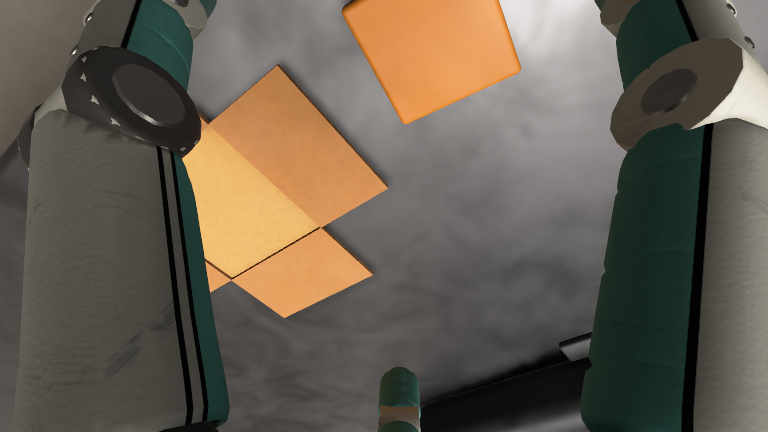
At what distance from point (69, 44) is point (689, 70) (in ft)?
4.621

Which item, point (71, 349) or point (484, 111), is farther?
point (484, 111)

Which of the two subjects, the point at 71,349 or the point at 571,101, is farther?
the point at 571,101

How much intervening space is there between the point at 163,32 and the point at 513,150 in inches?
8.70

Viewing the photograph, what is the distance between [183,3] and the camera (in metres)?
0.081

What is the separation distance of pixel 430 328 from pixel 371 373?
9.9 centimetres

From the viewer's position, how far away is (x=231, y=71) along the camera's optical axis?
9.26 inches

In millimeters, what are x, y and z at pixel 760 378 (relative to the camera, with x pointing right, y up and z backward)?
(34, -15, -38)

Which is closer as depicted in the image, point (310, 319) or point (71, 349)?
point (71, 349)

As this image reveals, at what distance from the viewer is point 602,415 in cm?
4.3

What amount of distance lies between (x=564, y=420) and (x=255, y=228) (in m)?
0.306

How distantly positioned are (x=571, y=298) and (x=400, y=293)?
0.140 meters

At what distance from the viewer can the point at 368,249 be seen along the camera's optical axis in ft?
1.047

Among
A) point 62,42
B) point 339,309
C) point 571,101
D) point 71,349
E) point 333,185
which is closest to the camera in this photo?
point 71,349

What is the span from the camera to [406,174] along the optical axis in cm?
27.3

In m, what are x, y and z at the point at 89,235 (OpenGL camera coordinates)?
(-0.032, -0.002, -0.046)

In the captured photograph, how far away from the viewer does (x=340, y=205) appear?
285 millimetres

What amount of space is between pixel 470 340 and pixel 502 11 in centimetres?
28.5

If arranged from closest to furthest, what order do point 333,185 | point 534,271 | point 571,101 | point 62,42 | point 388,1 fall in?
1. point 388,1
2. point 571,101
3. point 333,185
4. point 534,271
5. point 62,42

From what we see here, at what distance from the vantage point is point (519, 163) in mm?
264

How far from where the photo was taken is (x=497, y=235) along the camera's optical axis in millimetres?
303

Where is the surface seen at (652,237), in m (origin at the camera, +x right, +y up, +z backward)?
(0.031, -0.002, -0.048)

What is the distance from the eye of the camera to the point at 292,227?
0.303 meters
